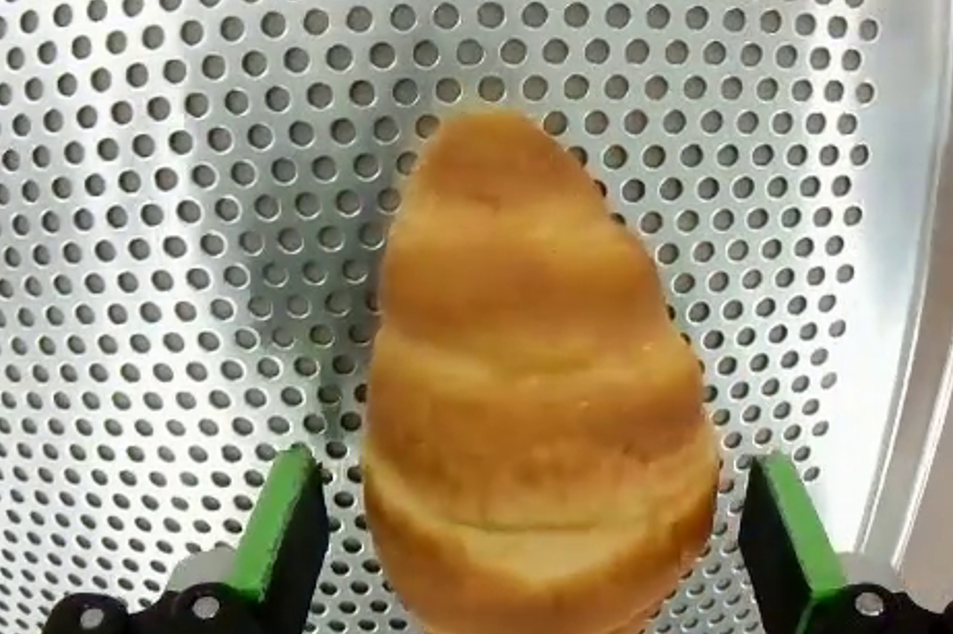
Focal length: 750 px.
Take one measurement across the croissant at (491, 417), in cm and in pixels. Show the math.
Actual span ≈ 6.3 cm
Edge pixels: (369, 405), (715, 439)
Apparent span = √((715 − 369)² + (439 − 405)²) = 348 px
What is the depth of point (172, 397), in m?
0.151
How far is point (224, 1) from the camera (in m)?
0.127
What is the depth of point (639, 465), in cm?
11.9
